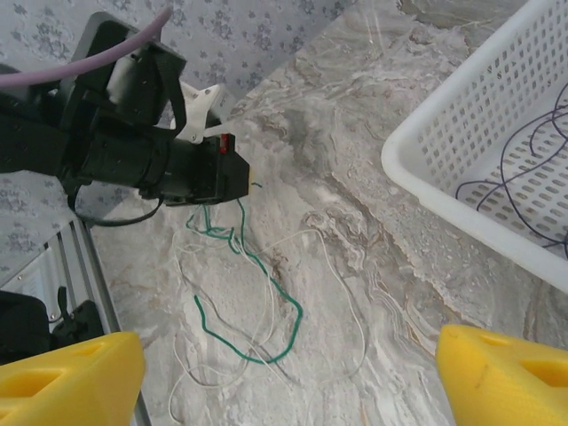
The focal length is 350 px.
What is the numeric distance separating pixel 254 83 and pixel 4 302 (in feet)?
1.789

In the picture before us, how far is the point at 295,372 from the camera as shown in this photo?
329mm

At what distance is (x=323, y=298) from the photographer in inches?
14.10

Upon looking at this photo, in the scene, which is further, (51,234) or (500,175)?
(51,234)

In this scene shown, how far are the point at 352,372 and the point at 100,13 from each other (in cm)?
34.9

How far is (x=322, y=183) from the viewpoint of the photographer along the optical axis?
44.1 centimetres

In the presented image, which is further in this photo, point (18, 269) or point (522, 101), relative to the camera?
point (18, 269)

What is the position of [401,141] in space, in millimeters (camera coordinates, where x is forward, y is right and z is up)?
(292, 98, 61)

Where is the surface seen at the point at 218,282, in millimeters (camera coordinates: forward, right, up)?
(423, -81, -85)

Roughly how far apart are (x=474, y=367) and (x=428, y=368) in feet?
0.796

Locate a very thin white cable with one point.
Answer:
[340, 280]

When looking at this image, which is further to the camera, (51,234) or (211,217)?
(51,234)

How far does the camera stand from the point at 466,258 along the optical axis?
0.321 m

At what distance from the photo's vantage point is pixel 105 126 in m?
0.258

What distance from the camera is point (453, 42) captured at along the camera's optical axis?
0.482 metres

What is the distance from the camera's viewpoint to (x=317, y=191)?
1.436 feet

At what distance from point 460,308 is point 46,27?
616 millimetres

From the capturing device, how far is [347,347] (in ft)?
1.058
